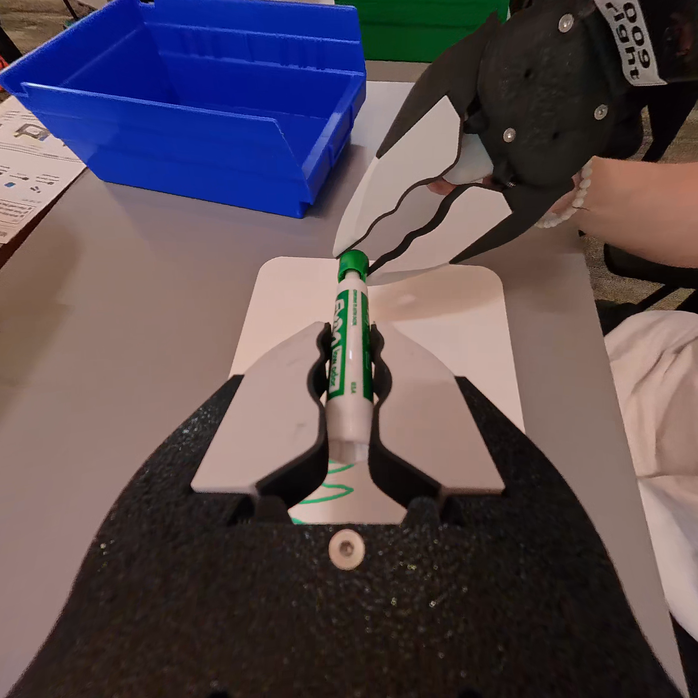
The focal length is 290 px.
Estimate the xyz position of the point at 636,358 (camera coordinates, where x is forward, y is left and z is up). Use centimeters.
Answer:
(30.2, -29.6, -1.0)

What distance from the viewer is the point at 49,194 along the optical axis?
349 millimetres

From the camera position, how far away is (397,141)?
5.81 inches

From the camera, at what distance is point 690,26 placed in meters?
0.085

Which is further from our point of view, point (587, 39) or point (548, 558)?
point (587, 39)

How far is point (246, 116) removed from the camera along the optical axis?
225 mm

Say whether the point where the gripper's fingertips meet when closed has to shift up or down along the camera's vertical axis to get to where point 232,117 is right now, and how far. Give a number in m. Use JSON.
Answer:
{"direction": "up", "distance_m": 0.169}

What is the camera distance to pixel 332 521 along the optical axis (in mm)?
194

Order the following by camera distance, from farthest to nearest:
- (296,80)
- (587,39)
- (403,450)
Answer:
(296,80), (587,39), (403,450)

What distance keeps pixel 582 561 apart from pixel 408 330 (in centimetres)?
21.0

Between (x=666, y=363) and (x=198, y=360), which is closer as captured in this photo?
(x=198, y=360)

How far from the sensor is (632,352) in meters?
0.304

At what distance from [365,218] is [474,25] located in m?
0.603

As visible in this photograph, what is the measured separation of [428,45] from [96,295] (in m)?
0.667

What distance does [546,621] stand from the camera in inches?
1.64

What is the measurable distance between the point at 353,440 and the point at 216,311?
22.8cm

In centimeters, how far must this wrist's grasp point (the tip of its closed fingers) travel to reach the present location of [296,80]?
40.3

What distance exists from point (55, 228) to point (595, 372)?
0.552 meters

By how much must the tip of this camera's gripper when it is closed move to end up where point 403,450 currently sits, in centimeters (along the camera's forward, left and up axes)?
(-7.3, -1.3, -3.5)

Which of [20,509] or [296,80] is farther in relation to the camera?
[296,80]

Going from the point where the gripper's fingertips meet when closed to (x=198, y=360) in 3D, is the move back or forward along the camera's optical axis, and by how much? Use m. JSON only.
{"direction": "forward", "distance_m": 0.106}

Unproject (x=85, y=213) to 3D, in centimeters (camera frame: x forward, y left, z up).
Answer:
(33.4, 30.1, 15.5)

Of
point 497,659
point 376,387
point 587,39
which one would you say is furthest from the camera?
point 587,39

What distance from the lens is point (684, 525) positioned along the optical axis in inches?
8.49

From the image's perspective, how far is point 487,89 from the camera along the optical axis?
13.6cm

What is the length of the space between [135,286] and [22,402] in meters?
0.129

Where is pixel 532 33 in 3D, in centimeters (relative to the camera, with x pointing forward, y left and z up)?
(12.7, -8.0, 13.7)
